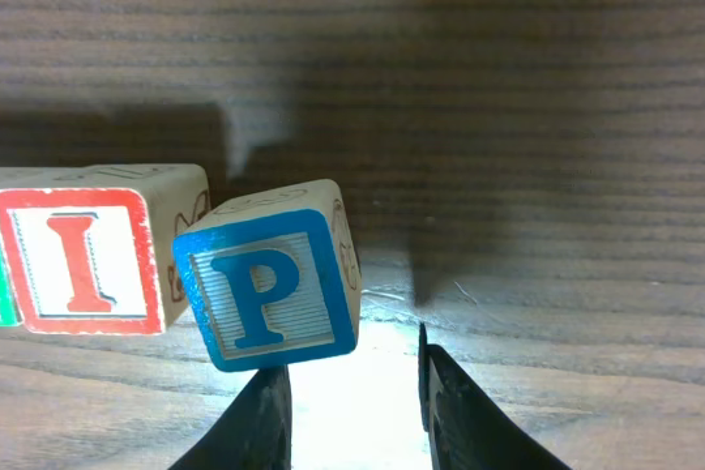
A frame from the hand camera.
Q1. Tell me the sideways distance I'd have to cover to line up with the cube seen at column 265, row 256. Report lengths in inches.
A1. left 0.6 in

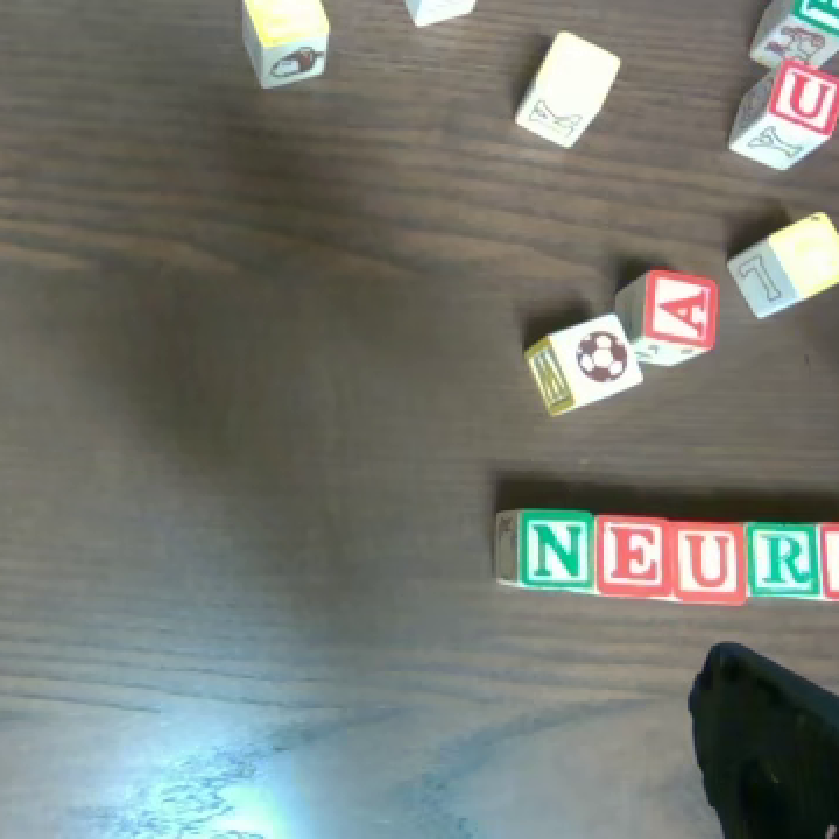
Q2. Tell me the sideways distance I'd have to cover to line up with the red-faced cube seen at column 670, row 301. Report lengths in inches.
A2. right 5.6 in

